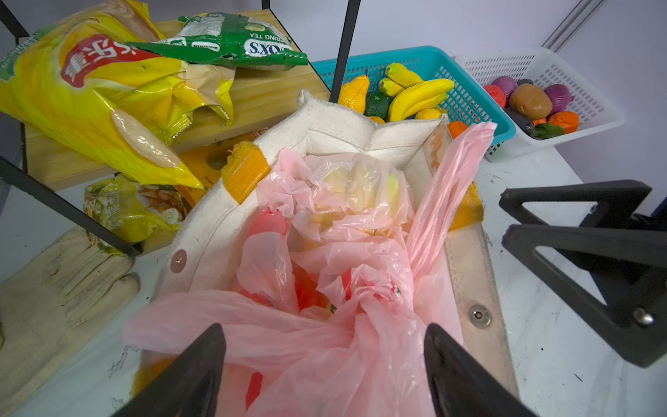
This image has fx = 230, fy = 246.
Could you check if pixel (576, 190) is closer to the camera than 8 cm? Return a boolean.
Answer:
false
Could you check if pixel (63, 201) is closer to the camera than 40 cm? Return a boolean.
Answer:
true
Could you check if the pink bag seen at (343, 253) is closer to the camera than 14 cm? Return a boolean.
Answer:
false
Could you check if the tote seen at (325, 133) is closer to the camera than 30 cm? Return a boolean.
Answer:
true
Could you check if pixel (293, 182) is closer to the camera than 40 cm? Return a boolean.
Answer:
true
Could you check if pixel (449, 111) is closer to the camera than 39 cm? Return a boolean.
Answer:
false
